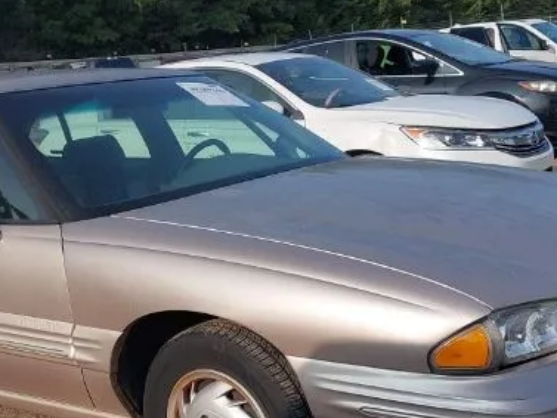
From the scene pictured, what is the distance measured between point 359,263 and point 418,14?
62349 mm

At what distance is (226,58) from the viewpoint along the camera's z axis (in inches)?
358

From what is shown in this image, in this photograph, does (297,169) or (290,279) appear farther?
(297,169)

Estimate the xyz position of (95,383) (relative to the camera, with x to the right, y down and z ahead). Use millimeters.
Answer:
(-635, 604, 3518)

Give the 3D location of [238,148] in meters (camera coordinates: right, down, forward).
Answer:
(-0.17, -0.25, 4.32)

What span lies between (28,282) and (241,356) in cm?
95

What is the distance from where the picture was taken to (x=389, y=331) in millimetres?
2894

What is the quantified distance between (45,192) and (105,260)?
1.44ft

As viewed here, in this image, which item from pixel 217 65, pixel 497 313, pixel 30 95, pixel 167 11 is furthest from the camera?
pixel 167 11

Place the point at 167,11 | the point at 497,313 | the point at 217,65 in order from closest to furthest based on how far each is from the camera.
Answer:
1. the point at 497,313
2. the point at 217,65
3. the point at 167,11

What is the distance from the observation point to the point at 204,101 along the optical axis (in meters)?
4.52

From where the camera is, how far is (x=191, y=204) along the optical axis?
370 centimetres

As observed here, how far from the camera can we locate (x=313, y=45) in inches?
455

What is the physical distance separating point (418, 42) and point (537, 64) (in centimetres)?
134

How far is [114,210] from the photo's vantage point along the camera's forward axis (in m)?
3.68

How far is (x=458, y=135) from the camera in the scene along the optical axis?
8.09 m

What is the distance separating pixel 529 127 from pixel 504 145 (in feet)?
1.40

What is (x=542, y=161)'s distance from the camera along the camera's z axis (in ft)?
27.3

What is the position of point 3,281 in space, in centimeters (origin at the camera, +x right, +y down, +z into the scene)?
(-100, 26, 369)

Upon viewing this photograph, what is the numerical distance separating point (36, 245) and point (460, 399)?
1618 millimetres

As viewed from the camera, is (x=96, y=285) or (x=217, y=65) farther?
(x=217, y=65)

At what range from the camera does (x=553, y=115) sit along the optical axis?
11.1 metres

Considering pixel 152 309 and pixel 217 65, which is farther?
pixel 217 65
